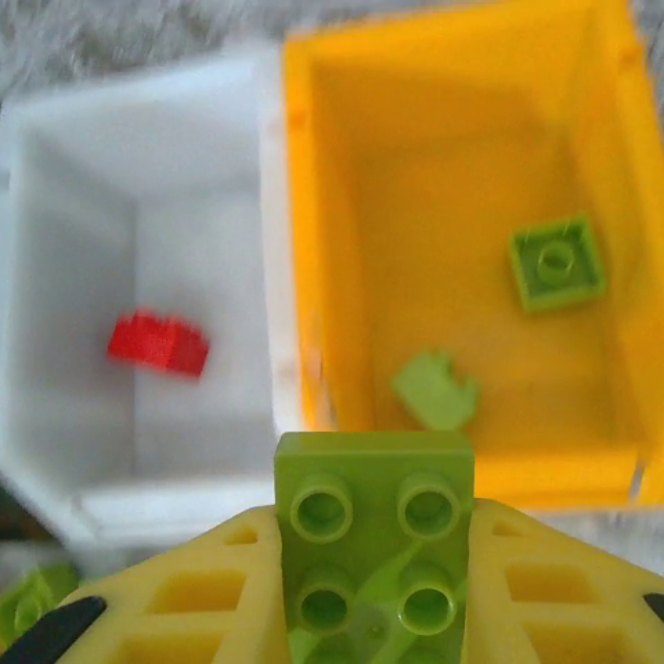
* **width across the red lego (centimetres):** 2.2
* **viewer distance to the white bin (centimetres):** 28.2
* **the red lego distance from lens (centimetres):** 23.5
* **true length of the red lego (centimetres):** 4.2
